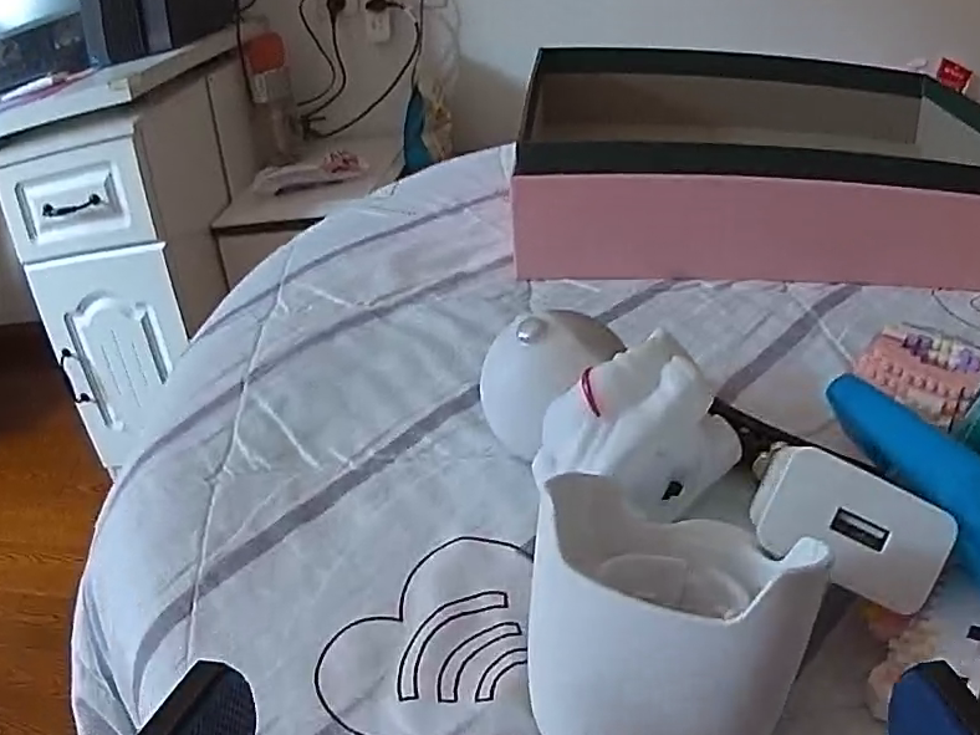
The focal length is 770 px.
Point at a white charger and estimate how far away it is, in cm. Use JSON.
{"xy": [891, 540], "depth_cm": 14.6}
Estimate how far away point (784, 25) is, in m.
1.30
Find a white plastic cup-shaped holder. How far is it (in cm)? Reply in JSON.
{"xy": [669, 641], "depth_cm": 12.2}
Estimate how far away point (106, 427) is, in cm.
122.2
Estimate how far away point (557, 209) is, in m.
0.30
